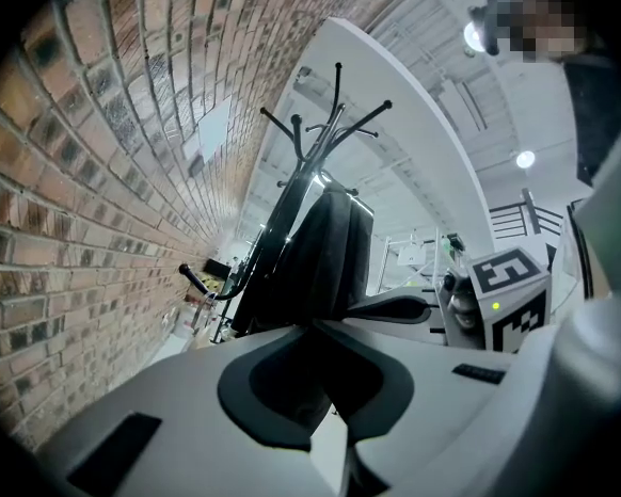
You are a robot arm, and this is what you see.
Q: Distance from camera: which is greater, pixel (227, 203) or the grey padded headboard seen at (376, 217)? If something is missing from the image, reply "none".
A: none
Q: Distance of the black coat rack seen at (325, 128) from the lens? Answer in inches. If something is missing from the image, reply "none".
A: 15.1
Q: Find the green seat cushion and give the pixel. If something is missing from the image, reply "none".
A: none
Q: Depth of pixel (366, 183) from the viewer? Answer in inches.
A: 89.0
